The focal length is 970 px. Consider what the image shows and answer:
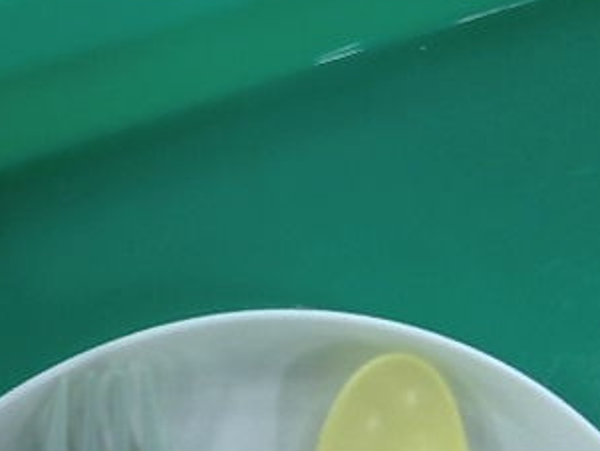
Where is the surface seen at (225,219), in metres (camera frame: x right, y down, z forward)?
(-0.015, -0.001, 0.202)

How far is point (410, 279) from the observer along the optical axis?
0.20 m

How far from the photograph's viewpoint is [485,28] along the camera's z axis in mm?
206

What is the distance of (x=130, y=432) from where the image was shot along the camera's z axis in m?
0.19

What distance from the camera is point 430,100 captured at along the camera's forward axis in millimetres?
205

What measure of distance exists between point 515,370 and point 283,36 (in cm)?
8.4

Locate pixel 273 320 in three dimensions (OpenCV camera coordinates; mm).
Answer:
(-5, 18, 182)

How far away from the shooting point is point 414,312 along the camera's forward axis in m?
0.20

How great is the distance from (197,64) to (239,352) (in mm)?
57

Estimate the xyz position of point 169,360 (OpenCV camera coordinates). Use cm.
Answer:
(-2.5, 2.6, 18.7)

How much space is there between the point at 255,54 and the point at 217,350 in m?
0.06

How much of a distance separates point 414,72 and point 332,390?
0.225 ft

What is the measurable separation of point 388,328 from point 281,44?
0.06 meters

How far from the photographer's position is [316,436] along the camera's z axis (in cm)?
19.3

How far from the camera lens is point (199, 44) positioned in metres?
0.19

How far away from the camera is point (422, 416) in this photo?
0.622ft

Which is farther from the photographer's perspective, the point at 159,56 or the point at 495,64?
the point at 495,64

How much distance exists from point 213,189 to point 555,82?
0.08 metres

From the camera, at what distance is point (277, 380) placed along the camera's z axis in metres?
0.19

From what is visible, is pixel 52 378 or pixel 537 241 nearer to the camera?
pixel 52 378
